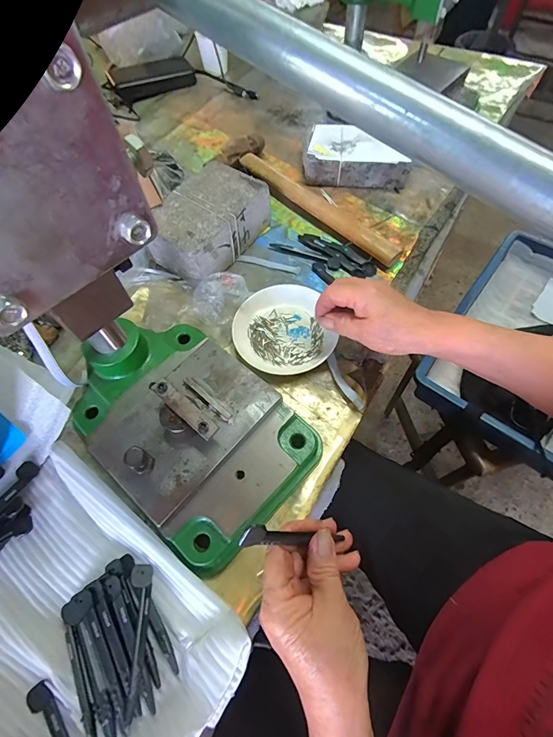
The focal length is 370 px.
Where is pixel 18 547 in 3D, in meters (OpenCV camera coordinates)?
(-0.228, 0.158, 0.323)

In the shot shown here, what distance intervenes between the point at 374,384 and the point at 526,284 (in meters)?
0.52

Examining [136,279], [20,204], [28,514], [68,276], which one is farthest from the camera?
[136,279]

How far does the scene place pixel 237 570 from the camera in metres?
0.32

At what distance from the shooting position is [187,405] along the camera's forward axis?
312 mm

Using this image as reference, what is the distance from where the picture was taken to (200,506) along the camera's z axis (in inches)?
12.07

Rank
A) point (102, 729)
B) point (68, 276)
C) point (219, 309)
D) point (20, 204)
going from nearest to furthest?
point (20, 204), point (68, 276), point (102, 729), point (219, 309)

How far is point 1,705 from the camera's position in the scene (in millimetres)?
277

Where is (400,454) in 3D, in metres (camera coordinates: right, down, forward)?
(0.306, 0.212, 0.900)

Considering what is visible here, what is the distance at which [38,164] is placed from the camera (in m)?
0.11

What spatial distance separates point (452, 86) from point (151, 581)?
802 millimetres

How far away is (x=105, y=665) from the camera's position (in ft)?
0.91

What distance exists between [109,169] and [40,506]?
13.00 inches

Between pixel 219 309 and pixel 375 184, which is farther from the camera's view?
pixel 375 184

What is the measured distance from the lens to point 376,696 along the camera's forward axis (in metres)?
0.40

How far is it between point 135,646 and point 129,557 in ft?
0.21

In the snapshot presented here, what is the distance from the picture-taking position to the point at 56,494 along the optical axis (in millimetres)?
344

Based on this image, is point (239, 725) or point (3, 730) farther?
point (239, 725)

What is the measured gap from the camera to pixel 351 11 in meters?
0.56

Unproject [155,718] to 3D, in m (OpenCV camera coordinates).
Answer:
(-0.088, 0.253, 0.264)

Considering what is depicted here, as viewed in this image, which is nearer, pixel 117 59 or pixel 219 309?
pixel 219 309

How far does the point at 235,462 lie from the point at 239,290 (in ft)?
0.67

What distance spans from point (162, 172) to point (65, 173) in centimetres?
45.5
